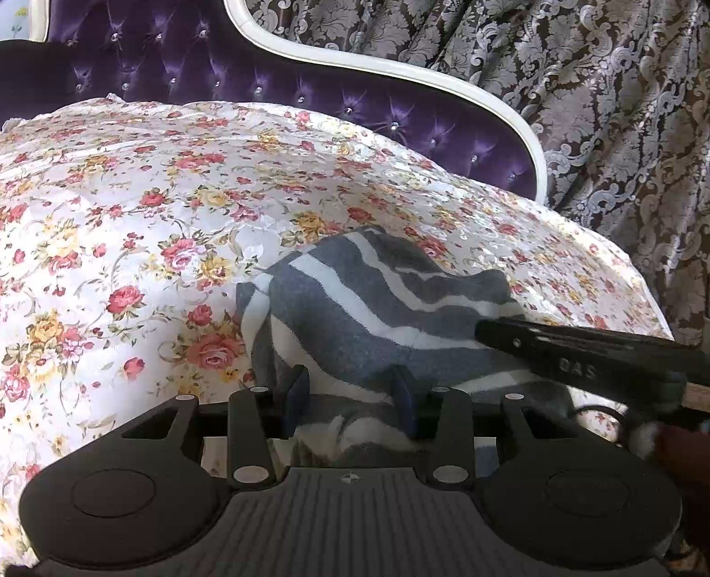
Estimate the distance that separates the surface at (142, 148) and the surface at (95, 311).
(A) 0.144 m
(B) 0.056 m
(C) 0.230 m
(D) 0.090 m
C
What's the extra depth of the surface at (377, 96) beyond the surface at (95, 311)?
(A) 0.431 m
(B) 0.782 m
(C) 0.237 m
A
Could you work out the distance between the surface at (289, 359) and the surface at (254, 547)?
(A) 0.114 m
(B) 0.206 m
A
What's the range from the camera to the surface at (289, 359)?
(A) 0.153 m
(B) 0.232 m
A
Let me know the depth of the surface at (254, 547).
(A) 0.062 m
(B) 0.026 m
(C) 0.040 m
C
